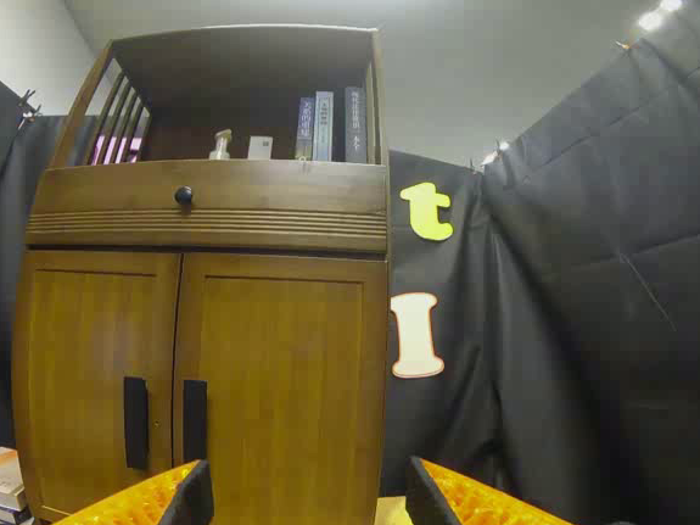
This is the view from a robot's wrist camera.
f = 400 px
checking depth order, pixel (98, 225) or pixel (547, 252) nearer the camera? Answer in a sentence. -> Measured from the camera, the closer of pixel (98, 225) and pixel (547, 252) is pixel (98, 225).
how far away is pixel (275, 123) from the camera in this shot
Report lengths in millimeters. No need to be exact. Answer in a sentence. -> In camera coordinates, pixel (275, 123) has a depth of 899 mm.
How far into the scene is pixel (347, 112), counting from the camera (millimeters)? No need to be exact. Answer in a sentence. -> Looking through the camera, pixel (347, 112) is about 749 mm away.
Which of the two, pixel (7, 453) or pixel (145, 356), is further from the camera? Answer in a sentence. -> Out of pixel (7, 453) and pixel (145, 356), the one further from the camera is pixel (7, 453).
distance camera pixel (370, 439)
Report lengths in millimeters. No need to be exact. Answer in a sentence. -> Along the camera's viewing axis, pixel (370, 439) is 467 mm out.
Give me the direct distance from pixel (370, 439) to pixel (145, 356). Report lengths in millimeters. No need to be exact. Answer in a sentence. -> The straight-line distance between pixel (370, 439) and pixel (145, 356) is 329 mm.
